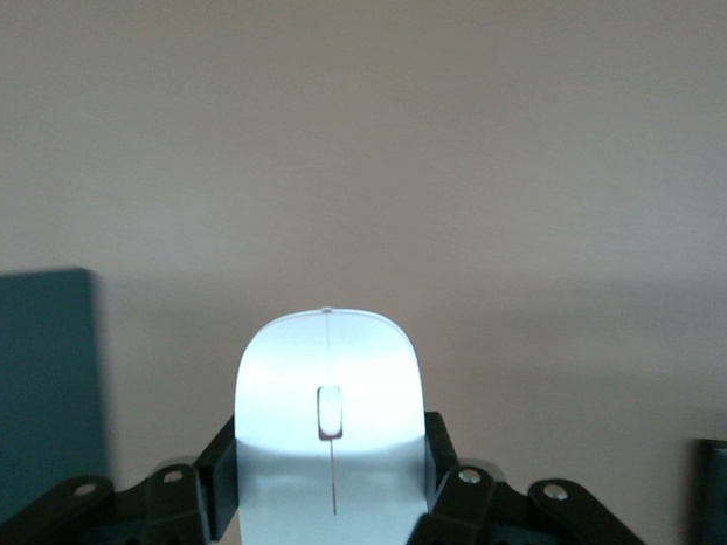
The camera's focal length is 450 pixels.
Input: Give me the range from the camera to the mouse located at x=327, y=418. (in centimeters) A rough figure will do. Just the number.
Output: 13
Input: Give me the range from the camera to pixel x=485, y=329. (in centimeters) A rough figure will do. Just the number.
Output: 29
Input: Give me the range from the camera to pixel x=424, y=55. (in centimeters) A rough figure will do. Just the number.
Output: 29
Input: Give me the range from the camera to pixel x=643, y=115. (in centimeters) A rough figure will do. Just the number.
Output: 28
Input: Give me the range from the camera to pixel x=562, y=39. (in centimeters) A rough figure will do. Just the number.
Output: 28
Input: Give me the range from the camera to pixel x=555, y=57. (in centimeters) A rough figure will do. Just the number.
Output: 28
